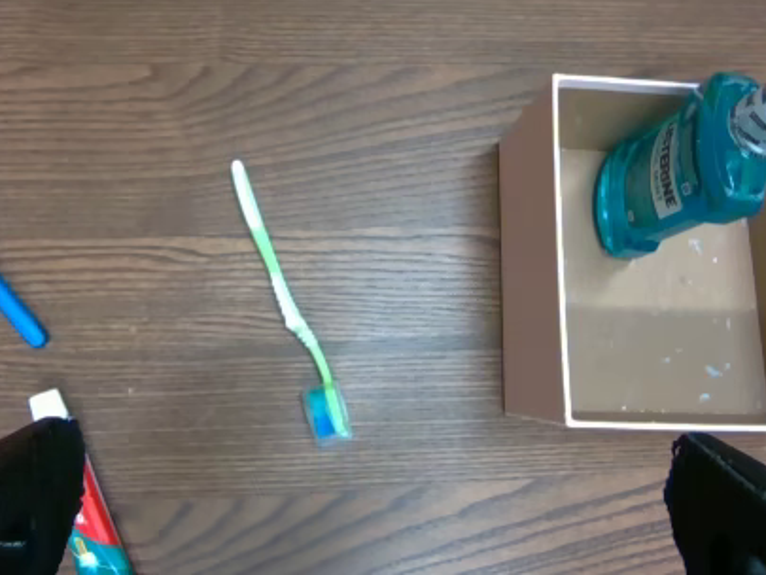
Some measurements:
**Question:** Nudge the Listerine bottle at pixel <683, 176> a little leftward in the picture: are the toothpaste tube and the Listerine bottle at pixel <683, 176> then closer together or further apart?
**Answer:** closer together

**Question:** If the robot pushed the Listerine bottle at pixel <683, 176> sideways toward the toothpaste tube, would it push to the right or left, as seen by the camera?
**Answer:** left

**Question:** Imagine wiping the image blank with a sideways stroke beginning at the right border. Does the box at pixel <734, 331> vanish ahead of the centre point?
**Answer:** yes

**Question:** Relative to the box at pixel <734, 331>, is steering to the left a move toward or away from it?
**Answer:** away from

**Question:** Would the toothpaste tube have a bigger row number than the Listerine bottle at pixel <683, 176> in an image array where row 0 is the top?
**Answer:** yes

